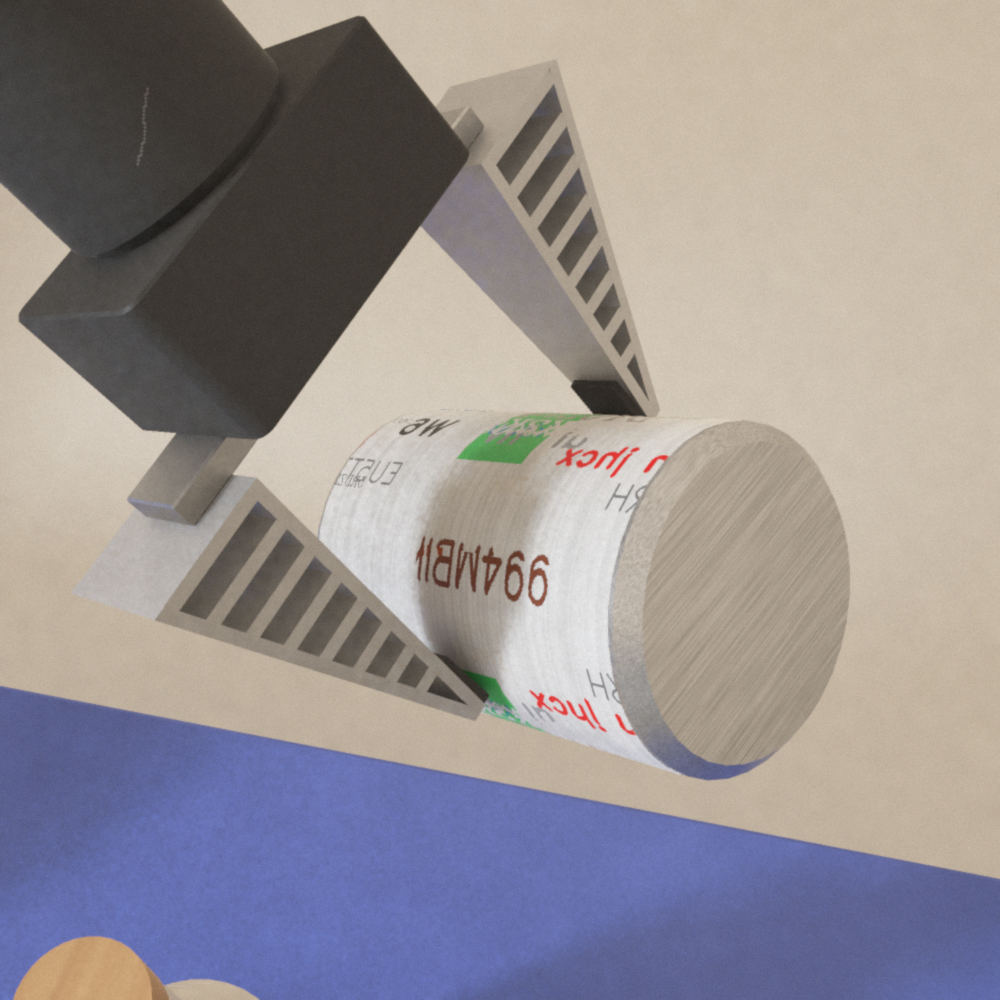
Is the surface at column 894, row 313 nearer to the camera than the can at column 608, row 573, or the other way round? the can at column 608, row 573
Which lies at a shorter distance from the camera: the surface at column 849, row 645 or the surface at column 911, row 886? the surface at column 911, row 886
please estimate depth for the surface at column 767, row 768 149.3cm
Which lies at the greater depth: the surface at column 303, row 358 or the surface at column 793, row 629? the surface at column 793, row 629
